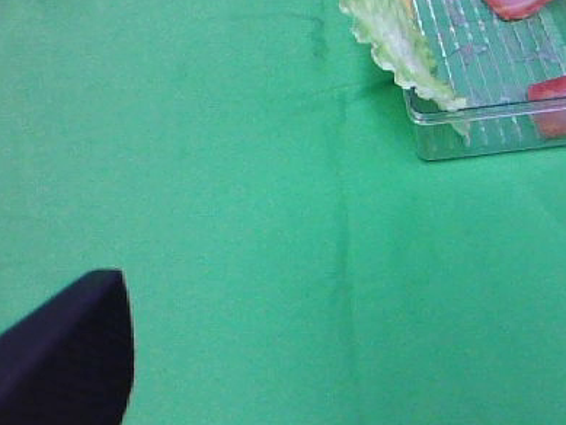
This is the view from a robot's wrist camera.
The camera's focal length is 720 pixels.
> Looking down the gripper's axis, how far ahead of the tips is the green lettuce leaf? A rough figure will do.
Roughly 13 in.
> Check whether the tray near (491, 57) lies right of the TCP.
yes
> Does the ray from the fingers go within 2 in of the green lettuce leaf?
yes
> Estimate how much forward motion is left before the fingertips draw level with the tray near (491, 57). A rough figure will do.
Approximately 15 in.
